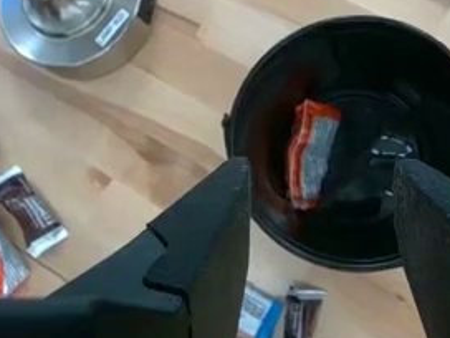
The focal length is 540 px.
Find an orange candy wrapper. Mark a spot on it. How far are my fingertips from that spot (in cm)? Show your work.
Where the fingertips would meet: at (339, 190), depth ~ 10.9 cm
Orange candy wrapper: at (318, 116), depth ~ 40.7 cm
Forward = object depth - fingertip depth = 40.7 - 10.9 = 29.8 cm
Right of the fingertips ~ 1.3 cm
Down from the fingertips ~ -0.5 cm
Straight-line distance = sqrt(forward**2 + right**2 + down**2) = sqrt(29.8**2 + 1.3**2 + (-0.5)**2) = 29.8 cm
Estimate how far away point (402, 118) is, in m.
0.42
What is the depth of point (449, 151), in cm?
37.2
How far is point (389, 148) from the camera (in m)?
0.41
